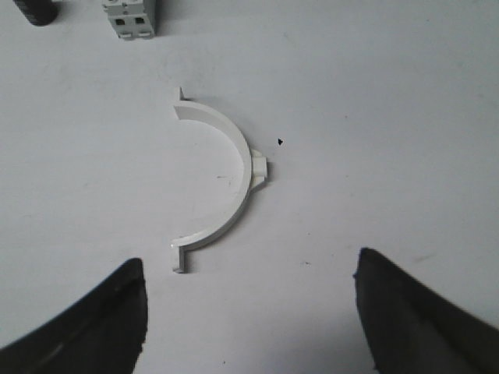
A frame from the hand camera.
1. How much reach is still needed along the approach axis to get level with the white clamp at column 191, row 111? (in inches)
8.6 inches.
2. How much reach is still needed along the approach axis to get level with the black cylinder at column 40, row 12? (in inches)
11.7 inches.
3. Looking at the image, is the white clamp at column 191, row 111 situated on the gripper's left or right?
Left.
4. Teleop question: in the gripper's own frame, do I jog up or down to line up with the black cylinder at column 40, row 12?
Up.
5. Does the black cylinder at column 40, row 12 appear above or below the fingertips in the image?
Above.
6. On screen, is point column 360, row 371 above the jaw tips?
No.
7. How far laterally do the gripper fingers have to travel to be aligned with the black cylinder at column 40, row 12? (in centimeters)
Left 19.9 centimeters.
